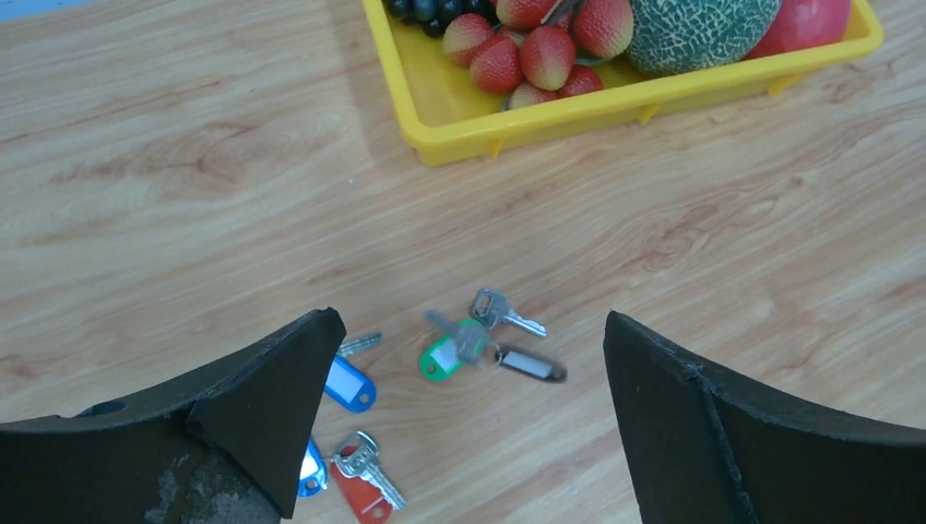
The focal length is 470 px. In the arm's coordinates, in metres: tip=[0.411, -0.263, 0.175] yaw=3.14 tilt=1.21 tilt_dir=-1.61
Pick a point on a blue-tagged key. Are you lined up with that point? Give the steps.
Blue-tagged key: at (348, 386)
Where the gripper would land if lowered vertically: (440, 372)
Gap right in the image ≈ -0.057 m
Gap up in the image ≈ -0.010 m
Image right, in the arm's axes = (cos(yaw), sin(yaw)) = (cos(3.14), sin(3.14)) = (-1.000, 0.002)
Image up, in the arm's axes = (-sin(yaw), cos(yaw)) = (-0.002, -1.000)
Move = gap right × image right + gap up × image up = -0.057 × (-1.000, 0.002) + (-0.010) × (-0.002, -1.000) = (0.057, 0.010) m
Target = tip + move = (0.411, -0.263) + (0.057, 0.010) = (0.468, -0.253) m
Length of the move = √(0.057² + 0.010²) = 0.058 m
Lined up (within 0.02 m)? 0.058 ≥ 0.02, so no
